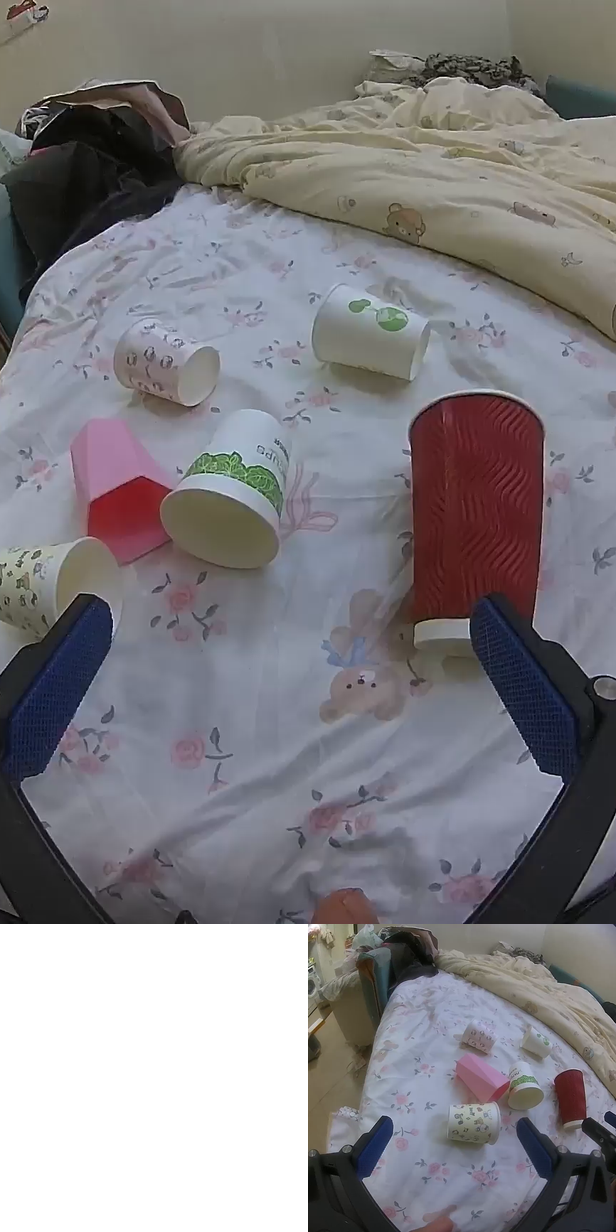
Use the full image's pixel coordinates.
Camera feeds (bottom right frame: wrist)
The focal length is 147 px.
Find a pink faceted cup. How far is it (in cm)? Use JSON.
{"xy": [480, 1079], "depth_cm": 24.2}
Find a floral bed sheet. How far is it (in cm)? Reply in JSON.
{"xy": [429, 1161], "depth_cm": 19.3}
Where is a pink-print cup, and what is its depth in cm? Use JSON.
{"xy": [479, 1037], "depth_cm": 31.6}
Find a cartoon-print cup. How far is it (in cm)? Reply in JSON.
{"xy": [474, 1123], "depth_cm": 18.9}
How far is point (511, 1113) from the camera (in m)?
0.268
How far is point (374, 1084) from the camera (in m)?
0.245
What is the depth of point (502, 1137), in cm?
23.7
